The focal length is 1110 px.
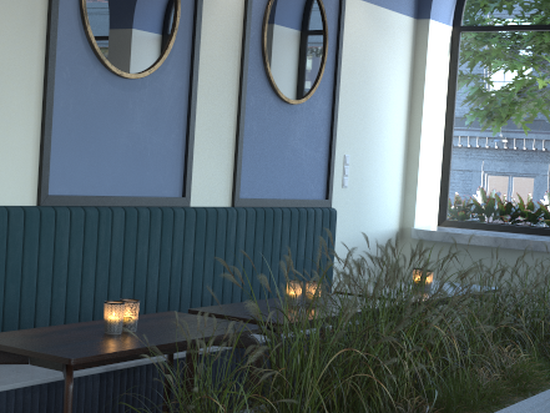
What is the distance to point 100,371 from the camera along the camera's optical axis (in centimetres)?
499

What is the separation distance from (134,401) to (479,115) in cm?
502

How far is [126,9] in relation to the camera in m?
5.88

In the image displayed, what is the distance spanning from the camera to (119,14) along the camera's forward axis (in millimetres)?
5834

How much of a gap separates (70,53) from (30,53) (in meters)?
0.29

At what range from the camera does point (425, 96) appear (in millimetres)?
9127

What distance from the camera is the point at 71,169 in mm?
5616

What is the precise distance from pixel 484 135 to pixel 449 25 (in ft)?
3.16

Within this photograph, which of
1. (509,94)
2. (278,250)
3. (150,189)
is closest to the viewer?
(150,189)

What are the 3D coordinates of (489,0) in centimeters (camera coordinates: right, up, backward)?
(176, 170, -934)

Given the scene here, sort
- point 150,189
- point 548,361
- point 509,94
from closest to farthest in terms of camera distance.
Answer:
point 548,361 → point 150,189 → point 509,94

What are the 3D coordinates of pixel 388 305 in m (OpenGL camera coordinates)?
(0.42, -0.37, -4.22)

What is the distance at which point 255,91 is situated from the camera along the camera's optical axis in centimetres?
708

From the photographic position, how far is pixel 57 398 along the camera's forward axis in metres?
4.80

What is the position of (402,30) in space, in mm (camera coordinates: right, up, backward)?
(998, 1391, -8899)

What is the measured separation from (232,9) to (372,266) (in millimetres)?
2781

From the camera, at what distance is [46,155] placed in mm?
5408

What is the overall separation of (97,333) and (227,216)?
2.76 meters

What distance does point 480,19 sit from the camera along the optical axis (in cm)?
938

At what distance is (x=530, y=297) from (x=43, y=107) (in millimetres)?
2588

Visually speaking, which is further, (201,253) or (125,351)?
(201,253)

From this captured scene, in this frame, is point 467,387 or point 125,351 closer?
point 125,351
